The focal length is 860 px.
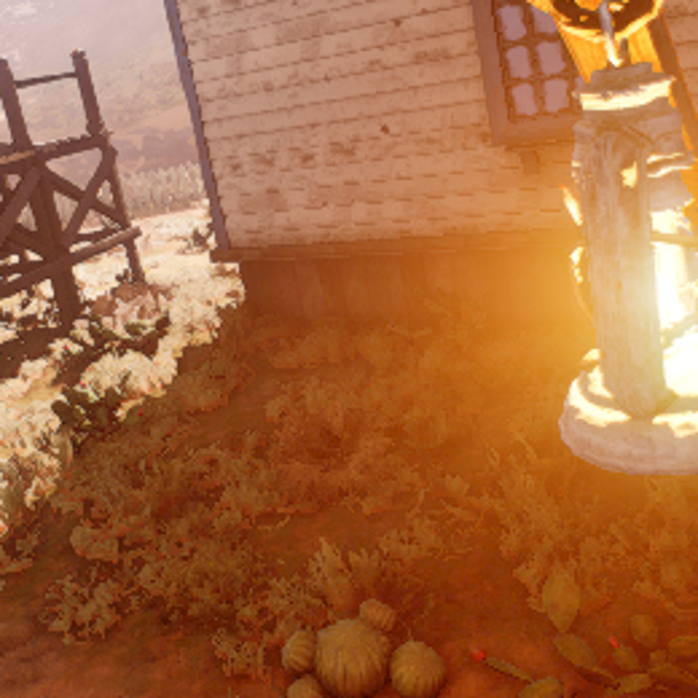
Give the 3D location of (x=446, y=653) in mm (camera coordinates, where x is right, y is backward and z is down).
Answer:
(461, -4367, 1417)

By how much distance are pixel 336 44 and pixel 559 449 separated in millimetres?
4445

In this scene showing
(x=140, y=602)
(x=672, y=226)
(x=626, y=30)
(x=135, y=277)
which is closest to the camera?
(x=626, y=30)

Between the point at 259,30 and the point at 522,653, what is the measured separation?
6463 mm

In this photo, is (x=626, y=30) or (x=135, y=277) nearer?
(x=626, y=30)

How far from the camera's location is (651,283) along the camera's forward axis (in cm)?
89

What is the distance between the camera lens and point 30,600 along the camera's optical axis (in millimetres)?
5495

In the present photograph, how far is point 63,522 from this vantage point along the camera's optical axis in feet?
21.0

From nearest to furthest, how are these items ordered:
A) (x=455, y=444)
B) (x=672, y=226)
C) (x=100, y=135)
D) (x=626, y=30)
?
(x=626, y=30) → (x=672, y=226) → (x=455, y=444) → (x=100, y=135)

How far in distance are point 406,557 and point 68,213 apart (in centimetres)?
1782

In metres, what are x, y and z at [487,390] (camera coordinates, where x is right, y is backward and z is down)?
(1.10, -7.05, 0.28)

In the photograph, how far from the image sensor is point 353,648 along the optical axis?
4.14 metres

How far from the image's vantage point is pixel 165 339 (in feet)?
32.3

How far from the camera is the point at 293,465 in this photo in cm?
587

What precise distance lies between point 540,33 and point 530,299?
10.4m

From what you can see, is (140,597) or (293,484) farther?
(293,484)

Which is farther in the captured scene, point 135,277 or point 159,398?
point 135,277

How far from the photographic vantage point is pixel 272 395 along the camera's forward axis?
7.88 m

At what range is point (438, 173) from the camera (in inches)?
318

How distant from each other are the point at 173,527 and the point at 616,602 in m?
2.80

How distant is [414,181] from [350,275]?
4.56ft

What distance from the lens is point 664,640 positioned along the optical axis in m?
4.20

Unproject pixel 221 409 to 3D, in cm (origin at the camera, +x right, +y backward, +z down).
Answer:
(-115, -781, 49)
